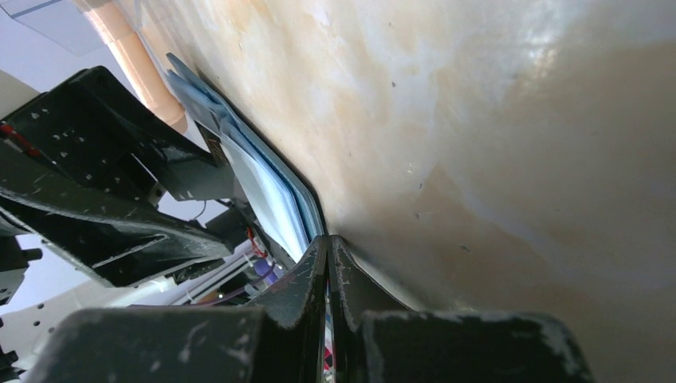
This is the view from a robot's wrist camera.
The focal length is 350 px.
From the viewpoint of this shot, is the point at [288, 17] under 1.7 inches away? no
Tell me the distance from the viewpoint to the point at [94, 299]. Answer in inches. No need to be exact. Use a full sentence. The estimated depth of the point at [94, 299] from the camera is 18 inches.
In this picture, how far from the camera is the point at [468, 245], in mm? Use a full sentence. Measured from the camera, the point at [468, 245] is 65 millimetres away.
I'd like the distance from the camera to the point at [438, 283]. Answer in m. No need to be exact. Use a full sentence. The depth of the point at [438, 283] is 0.09 metres.
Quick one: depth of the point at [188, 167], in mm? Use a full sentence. The camera is separated from the point at [188, 167] by 225 millimetres.
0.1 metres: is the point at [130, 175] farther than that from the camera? yes
